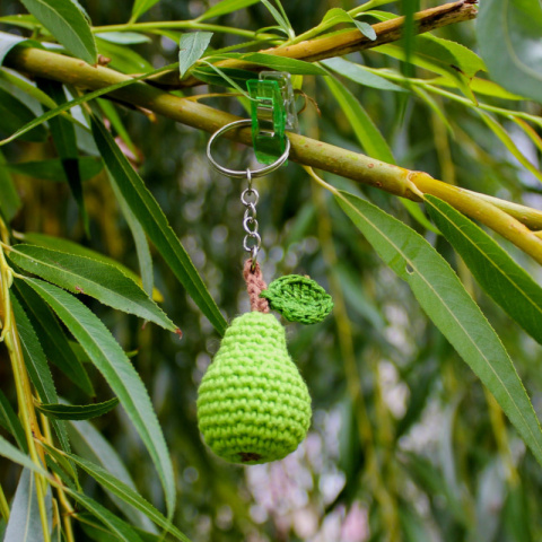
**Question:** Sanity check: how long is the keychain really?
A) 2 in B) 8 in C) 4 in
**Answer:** C

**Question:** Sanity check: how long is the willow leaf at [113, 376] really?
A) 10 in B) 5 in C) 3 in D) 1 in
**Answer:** C

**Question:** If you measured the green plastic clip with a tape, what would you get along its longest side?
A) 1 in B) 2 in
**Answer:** A

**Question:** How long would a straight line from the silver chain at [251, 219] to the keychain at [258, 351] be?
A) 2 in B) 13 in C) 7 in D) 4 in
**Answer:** A

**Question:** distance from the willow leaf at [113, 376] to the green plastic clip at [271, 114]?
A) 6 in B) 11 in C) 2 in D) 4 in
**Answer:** D

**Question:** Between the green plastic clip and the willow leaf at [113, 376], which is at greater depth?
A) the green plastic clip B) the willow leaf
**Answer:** A

